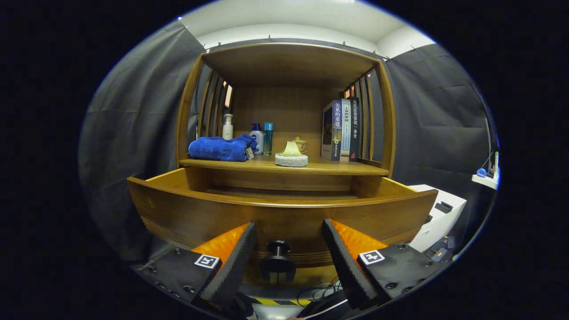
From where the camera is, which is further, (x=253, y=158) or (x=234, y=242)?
(x=253, y=158)

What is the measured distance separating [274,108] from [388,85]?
506mm

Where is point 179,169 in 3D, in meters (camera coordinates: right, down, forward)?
(-0.275, 0.011, 0.293)

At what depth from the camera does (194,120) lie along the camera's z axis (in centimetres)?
101.4

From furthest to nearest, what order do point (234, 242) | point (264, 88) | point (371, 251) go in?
point (264, 88)
point (234, 242)
point (371, 251)

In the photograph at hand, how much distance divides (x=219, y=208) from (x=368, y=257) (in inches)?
5.92

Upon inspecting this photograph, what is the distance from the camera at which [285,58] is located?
355mm

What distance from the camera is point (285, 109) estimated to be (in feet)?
2.10

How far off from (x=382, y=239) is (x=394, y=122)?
31.4cm

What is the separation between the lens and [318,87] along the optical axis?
59.7 cm

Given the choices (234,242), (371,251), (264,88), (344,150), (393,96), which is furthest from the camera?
(393,96)

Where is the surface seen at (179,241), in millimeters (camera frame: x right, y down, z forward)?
(-177, 142, 153)

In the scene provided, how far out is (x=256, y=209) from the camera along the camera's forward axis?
0.14 m

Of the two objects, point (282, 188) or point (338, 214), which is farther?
point (282, 188)

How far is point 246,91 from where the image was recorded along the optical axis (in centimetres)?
62.1

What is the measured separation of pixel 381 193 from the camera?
0.31 m

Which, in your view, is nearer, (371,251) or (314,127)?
(371,251)

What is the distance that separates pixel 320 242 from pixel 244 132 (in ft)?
2.08

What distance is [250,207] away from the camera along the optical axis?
14.3 cm

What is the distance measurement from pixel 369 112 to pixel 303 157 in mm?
298

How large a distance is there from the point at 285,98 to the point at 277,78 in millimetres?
127

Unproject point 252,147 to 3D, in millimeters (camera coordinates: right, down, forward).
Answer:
(-116, -67, 463)

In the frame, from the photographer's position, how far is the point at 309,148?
67.0cm
